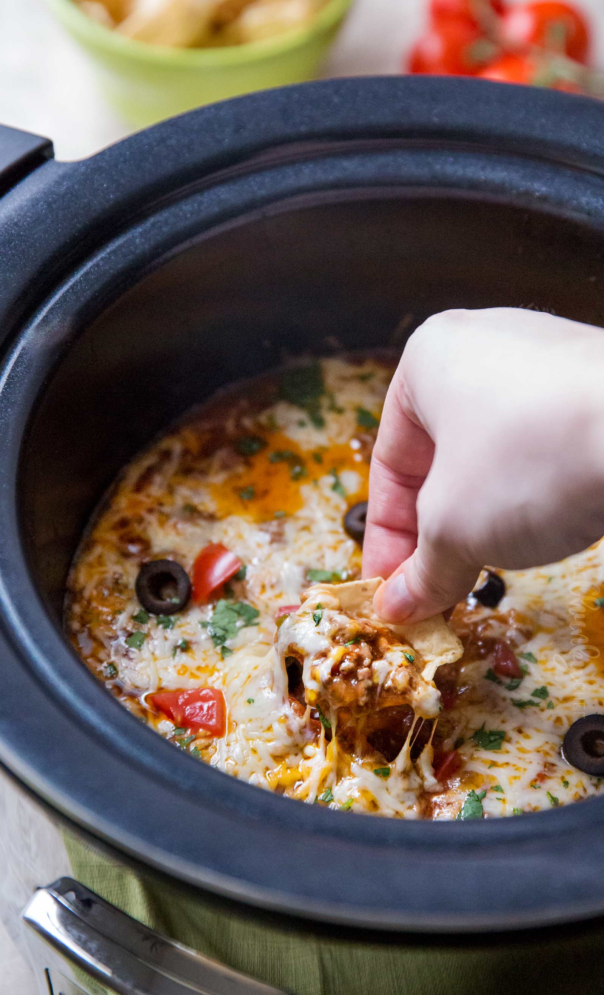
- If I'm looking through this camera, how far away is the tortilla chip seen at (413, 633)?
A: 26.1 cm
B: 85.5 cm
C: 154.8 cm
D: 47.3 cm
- D
